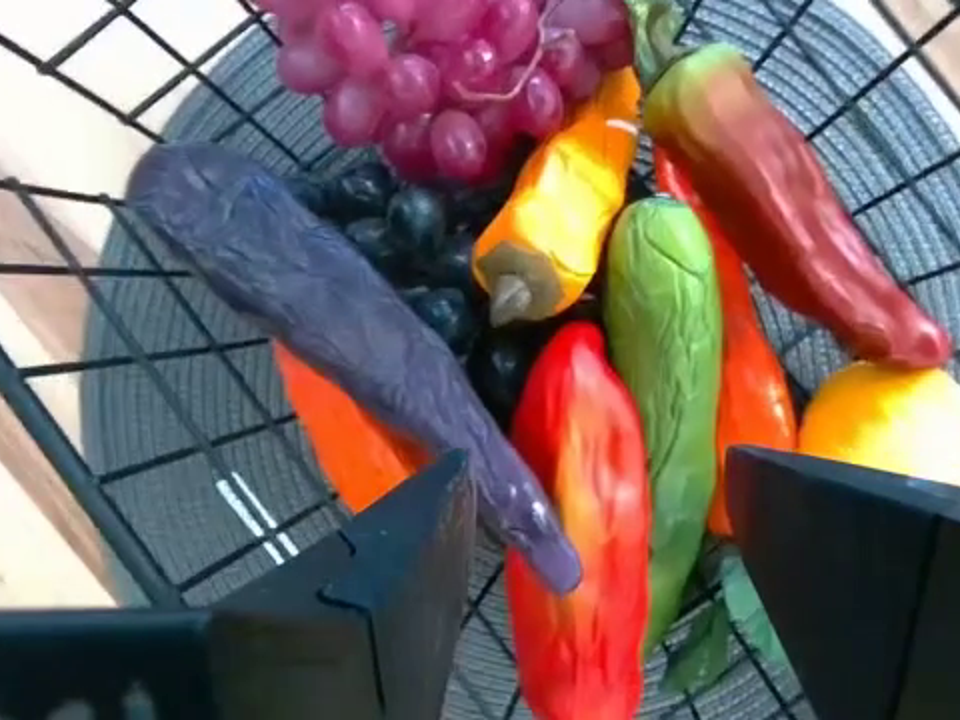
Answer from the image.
how far is the purple eggplant @ <325, 301> in front of gripper along the direction its pointing
(Unit: cm)
~6.8 centimeters
how much left or right till im lined up with the purple eggplant @ <325, 301>
(Unit: cm)
6.7 centimeters left
